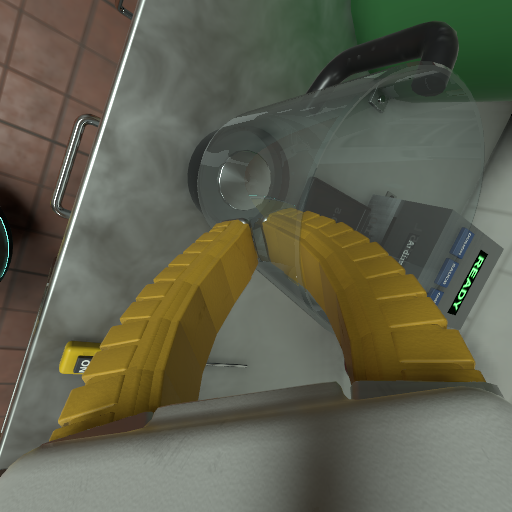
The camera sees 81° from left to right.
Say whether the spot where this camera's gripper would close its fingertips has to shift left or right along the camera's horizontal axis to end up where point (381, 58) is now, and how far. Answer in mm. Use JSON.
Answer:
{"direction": "right", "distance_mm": 81}

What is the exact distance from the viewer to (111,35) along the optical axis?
3.103ft

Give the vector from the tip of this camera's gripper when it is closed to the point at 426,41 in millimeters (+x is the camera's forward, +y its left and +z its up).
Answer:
(0, -94, 111)

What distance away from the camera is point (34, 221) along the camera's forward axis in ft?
3.31

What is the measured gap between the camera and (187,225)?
0.33 m

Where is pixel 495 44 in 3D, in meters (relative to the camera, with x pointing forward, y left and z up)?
(0.253, -0.202, 0.179)

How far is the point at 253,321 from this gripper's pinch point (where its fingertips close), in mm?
273

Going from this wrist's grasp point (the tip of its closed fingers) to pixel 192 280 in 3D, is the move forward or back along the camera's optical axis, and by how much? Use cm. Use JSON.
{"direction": "back", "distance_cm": 5.3}

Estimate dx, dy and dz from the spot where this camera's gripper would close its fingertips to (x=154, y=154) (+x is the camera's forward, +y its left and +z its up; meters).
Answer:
(0.123, 0.101, 0.089)

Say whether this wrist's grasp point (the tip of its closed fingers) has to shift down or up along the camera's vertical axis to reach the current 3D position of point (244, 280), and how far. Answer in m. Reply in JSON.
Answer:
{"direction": "down", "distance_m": 0.022}

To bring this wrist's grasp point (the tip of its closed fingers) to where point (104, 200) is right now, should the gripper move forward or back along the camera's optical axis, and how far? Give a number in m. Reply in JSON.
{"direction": "forward", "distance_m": 0.115}

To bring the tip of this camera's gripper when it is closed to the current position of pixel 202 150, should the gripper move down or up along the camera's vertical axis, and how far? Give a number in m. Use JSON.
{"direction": "up", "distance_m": 0.087}

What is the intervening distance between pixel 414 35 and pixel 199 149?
18.3 cm

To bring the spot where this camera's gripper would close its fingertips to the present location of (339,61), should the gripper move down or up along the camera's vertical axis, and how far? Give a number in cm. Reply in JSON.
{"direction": "up", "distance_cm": 13.7}

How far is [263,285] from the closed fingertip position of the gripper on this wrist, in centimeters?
24.6

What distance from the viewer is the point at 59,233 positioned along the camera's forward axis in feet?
3.46

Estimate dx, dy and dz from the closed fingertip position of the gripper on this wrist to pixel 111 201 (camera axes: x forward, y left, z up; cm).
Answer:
(11.8, 14.1, 4.2)

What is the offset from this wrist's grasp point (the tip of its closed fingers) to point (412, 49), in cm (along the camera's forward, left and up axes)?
(1.2, -9.2, 11.4)
